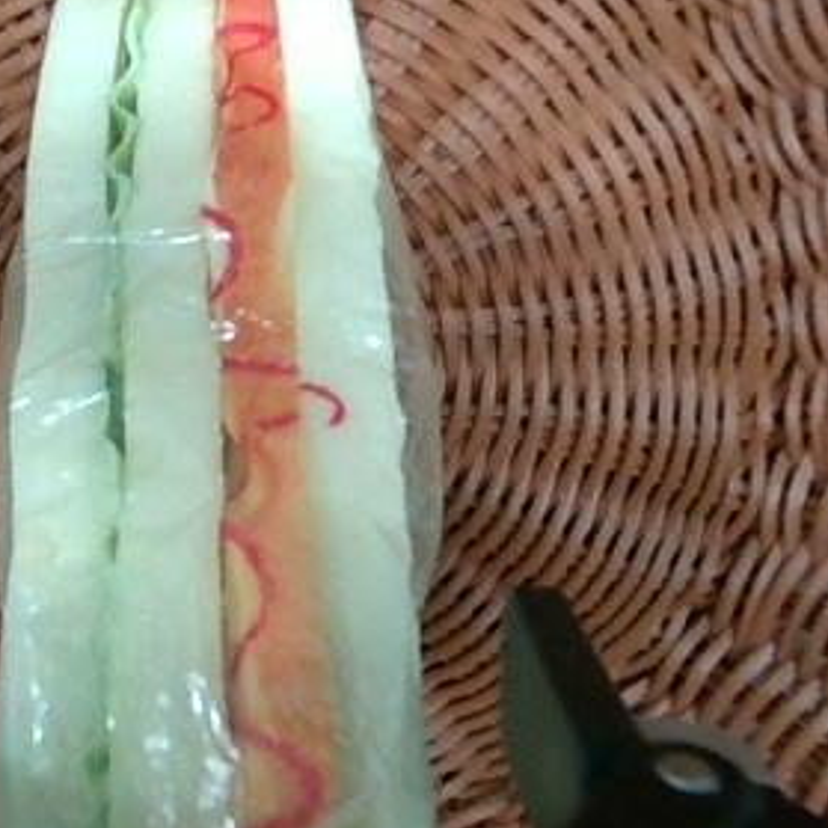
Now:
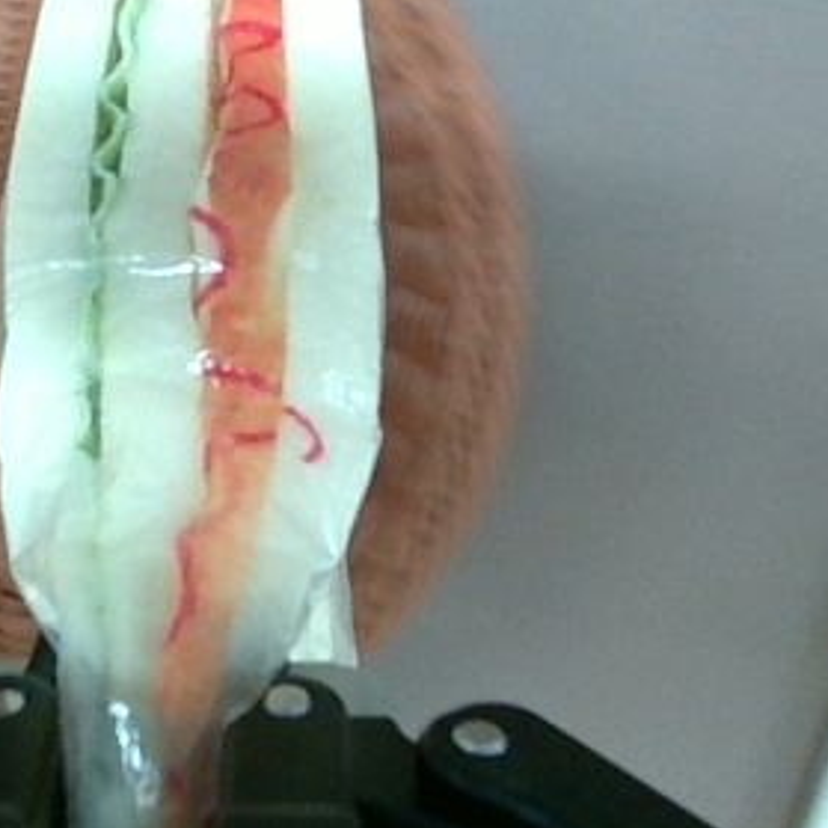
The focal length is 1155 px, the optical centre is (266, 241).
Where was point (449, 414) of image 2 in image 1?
out of view
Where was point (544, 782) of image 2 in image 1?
on the gripper
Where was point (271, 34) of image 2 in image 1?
moved
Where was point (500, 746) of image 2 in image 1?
on the gripper
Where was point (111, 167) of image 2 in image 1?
moved
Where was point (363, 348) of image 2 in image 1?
moved
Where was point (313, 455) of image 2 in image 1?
moved
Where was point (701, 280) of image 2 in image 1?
out of view
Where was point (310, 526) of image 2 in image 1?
moved
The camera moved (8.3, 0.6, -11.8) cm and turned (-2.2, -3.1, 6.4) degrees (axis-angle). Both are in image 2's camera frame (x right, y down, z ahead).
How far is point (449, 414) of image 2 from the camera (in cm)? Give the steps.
Match in image 1: out of view, so can't triangulate
Estimated depth ≈ 30.1 cm
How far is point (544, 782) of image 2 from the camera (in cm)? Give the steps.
Match in image 1: it moves with the camera, so can't triangulate
Estimated depth ≈ 10.2 cm
